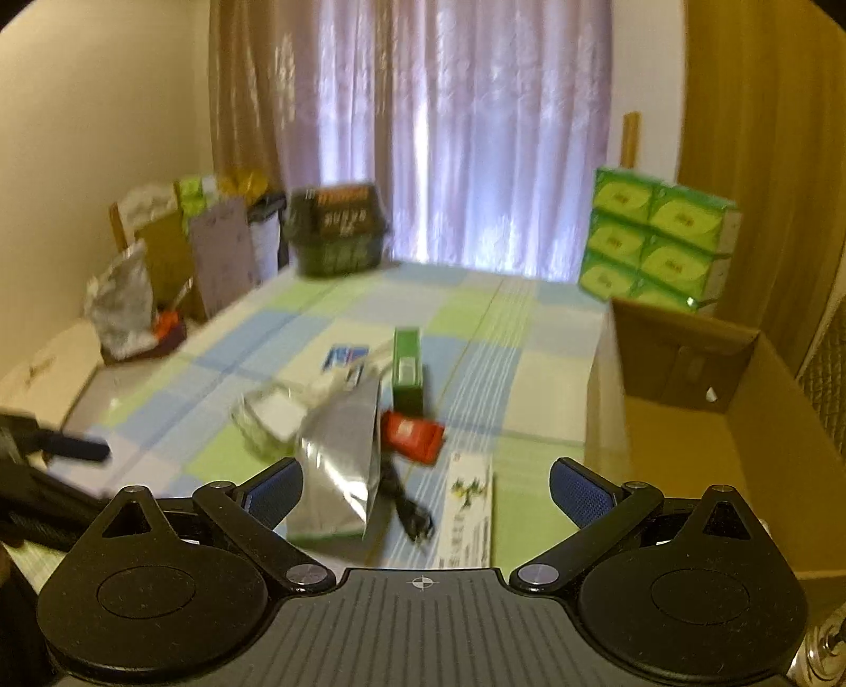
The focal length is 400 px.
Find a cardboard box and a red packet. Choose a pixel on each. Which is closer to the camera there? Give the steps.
Cardboard box: at (694, 272), depth: about 49.7 cm
Red packet: at (415, 437), depth: about 38.5 cm
Comparison: 38.5 < 49.7
Closer: red packet
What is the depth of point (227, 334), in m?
0.577
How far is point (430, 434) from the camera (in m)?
0.392
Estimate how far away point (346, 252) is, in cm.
72.7
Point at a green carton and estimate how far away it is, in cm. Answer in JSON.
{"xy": [703, 220], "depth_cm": 45.6}
